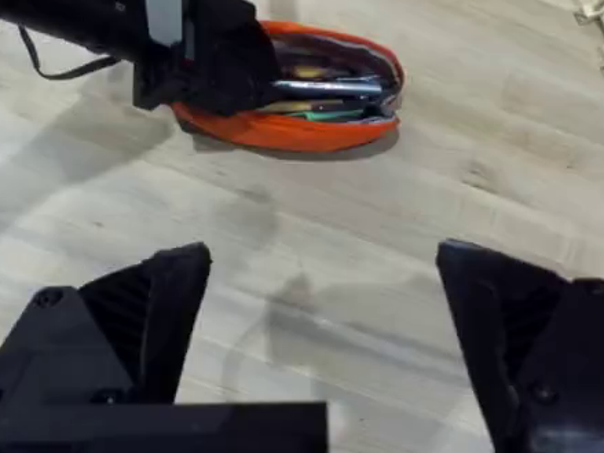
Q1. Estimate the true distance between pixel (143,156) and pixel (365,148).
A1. ~23 cm

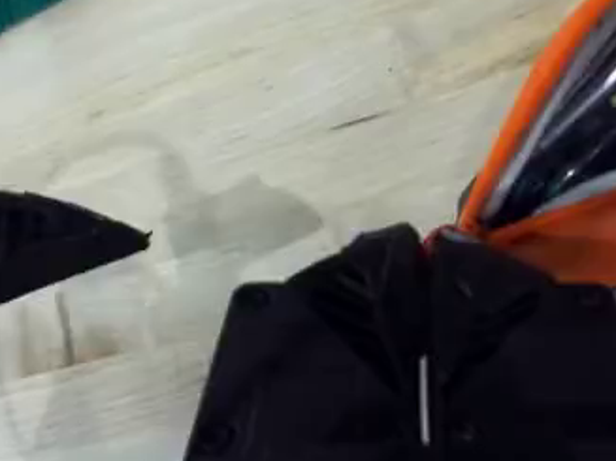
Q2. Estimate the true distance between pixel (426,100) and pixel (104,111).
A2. ~21 cm

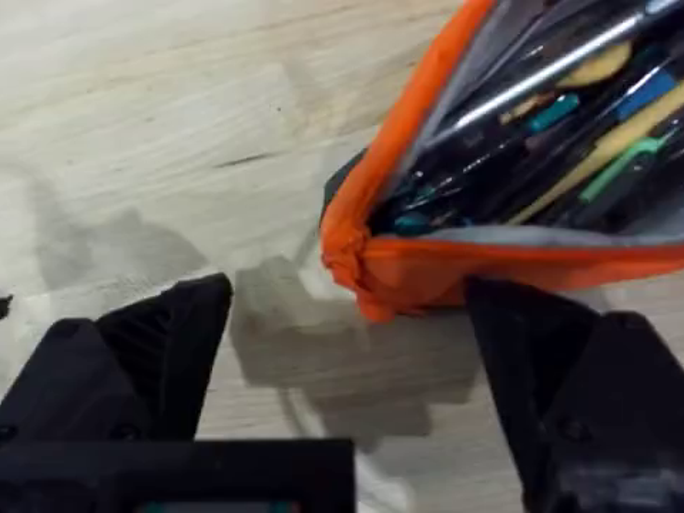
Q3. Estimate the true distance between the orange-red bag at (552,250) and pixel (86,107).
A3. ~25 cm

